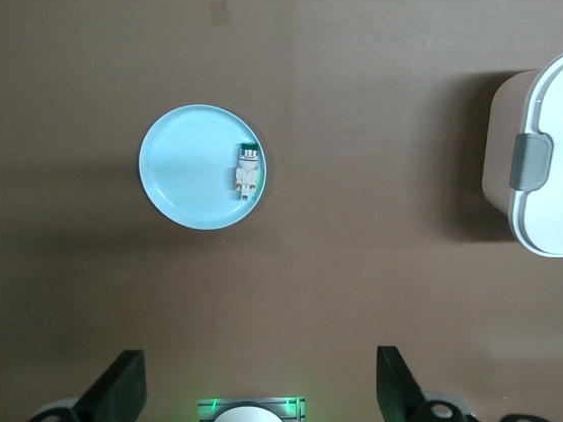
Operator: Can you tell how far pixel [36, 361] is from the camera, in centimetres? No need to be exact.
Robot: 70 cm.
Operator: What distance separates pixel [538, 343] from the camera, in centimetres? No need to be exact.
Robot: 68 cm.
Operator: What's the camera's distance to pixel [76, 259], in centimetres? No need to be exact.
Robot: 64 cm.
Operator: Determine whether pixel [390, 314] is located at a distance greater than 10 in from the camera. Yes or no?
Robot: Yes.
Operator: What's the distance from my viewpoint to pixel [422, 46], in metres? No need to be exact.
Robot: 0.53 m.
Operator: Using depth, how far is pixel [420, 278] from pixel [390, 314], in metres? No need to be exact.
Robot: 0.08 m.
